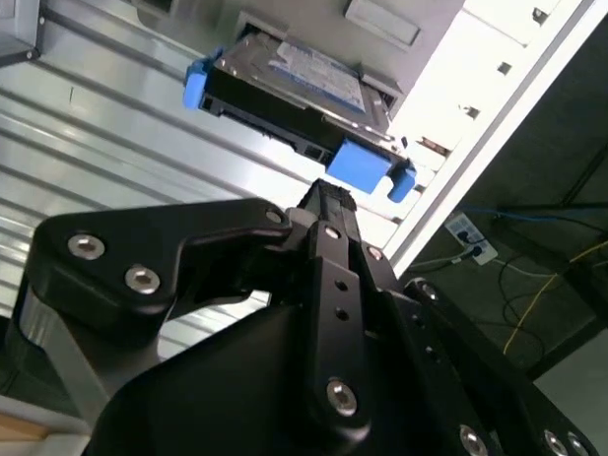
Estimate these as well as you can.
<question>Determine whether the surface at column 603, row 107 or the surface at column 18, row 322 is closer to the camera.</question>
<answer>surface at column 18, row 322</answer>
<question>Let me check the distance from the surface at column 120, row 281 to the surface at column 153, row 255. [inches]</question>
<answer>0.4</answer>
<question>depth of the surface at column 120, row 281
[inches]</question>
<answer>2.7</answer>
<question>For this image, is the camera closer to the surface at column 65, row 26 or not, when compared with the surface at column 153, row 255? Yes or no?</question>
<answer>no</answer>
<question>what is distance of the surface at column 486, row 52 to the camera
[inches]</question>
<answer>12.0</answer>
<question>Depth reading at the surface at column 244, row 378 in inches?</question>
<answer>2.7</answer>
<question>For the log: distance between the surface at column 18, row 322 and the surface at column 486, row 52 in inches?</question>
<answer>13.4</answer>
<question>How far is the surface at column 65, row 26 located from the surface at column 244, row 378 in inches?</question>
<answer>13.7</answer>
